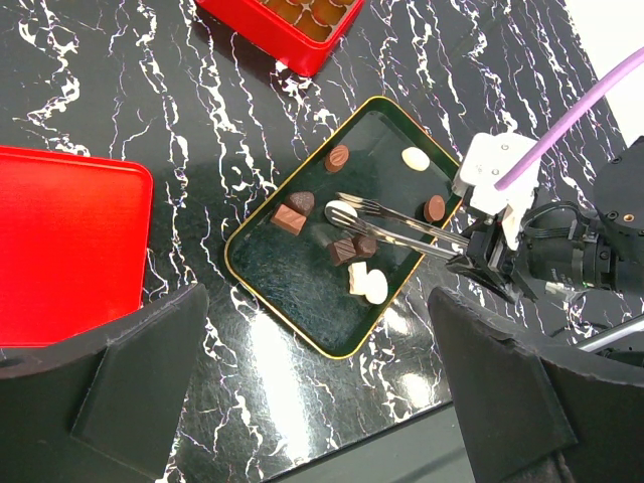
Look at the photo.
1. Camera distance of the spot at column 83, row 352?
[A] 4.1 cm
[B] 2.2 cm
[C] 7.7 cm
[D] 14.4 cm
C
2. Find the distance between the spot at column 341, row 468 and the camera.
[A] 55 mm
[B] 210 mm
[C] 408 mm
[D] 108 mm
C
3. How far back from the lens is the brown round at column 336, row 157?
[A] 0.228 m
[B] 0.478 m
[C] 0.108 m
B
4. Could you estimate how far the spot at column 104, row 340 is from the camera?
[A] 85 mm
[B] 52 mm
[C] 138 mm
A
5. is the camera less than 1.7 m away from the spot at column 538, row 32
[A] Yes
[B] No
A
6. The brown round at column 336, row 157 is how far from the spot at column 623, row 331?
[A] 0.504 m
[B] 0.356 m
A
